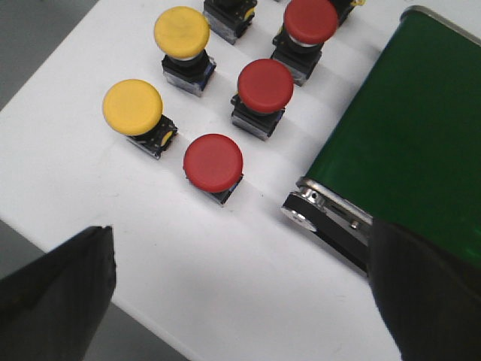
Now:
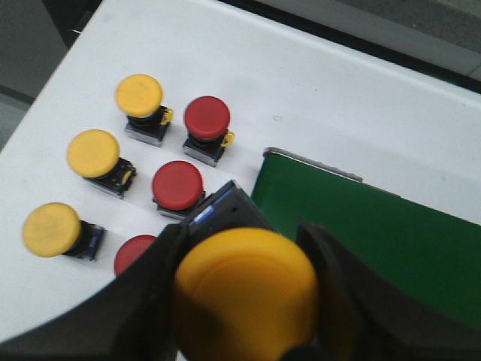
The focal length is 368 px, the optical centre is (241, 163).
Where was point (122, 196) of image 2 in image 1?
[236, 39]
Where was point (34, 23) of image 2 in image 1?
out of view
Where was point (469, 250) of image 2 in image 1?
out of view
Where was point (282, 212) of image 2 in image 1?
[417, 73]
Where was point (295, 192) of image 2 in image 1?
[436, 56]
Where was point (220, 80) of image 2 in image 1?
out of view
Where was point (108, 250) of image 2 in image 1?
[212, 89]
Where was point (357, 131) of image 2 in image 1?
out of view
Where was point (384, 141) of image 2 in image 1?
out of view
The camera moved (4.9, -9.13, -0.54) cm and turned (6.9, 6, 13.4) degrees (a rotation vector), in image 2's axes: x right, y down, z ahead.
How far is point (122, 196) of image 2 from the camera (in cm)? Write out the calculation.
Same point in image 1: (236, 39)
Lens distortion: small
With the camera's turn undone = (236, 39) rotated by (-6.9, -6, -13.4) degrees = (175, 94)
Shift in y = 94 - 196 = -102 px
Pixels from centre = 94 - 163 = -69 px
Depth = (focal length * move down - pixels from centre * move ahead) / shift = (368 * (-9.13) - (-69) * (-0.54)) / (-102) = (-3359.84 - 37.26) / (-102) = -3397.1 / (-102) = 33.3 cm
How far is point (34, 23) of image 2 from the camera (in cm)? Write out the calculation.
Same point in image 1: out of view, so can't triangulate
Depth by eye: about 64.9 cm
